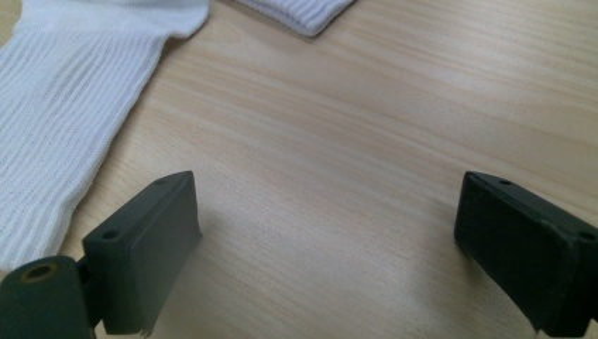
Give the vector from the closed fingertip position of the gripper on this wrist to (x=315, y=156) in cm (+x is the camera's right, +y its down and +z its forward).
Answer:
(-0.3, -1.1, 0.2)

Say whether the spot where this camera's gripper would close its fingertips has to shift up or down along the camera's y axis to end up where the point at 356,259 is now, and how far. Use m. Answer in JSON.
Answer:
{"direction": "down", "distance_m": 0.022}

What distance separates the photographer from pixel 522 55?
0.14 m

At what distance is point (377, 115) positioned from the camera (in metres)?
0.12

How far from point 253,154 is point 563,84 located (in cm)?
13.5

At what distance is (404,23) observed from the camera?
148 millimetres

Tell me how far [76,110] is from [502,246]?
0.15m

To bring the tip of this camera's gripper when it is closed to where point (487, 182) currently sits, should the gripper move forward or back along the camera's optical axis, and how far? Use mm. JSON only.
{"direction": "back", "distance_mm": 34}

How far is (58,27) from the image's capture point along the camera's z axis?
14.8 cm

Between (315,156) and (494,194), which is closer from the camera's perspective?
(494,194)

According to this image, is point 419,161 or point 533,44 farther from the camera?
point 533,44

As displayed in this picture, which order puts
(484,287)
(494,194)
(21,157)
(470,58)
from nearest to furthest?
(494,194), (484,287), (21,157), (470,58)

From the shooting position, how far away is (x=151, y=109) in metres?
0.12

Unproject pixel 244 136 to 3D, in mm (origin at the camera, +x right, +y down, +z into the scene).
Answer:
(-21, -13, 118)

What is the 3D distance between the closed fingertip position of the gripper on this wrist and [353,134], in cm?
2.4

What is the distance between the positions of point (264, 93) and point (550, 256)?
0.10 metres

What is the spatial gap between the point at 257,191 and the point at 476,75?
0.350 feet

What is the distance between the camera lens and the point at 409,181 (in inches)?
4.32

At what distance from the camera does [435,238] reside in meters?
0.10

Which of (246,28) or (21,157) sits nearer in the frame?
(21,157)

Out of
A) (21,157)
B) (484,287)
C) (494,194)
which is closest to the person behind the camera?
(494,194)

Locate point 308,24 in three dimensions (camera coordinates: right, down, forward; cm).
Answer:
(0.4, -6.7, 14.1)

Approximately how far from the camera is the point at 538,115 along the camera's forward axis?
0.12m

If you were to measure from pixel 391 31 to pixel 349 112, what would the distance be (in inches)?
2.09

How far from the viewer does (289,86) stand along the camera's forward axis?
0.13 metres

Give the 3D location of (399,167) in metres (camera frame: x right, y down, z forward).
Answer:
(0.037, -0.001, 0.112)
